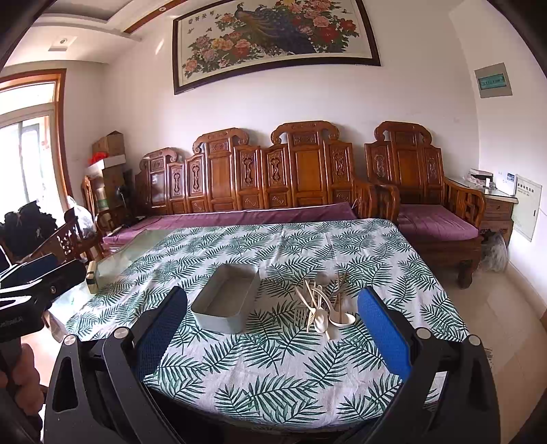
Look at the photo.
shallower of the armchair at (434, 212) and the point at (319, 143)	The armchair at (434, 212)
the leaf-print cloth at (260, 376)/the point at (119, 186) closer to camera	The leaf-print cloth at (260, 376)
depth to the grey rectangular tray at (226, 302)	51.5 centimetres
distance from camera to the point at (294, 295)	52.1 centimetres
the point at (232, 81) or the point at (229, 295) farther away	The point at (232, 81)
camera range to the point at (272, 328)	42.4 centimetres
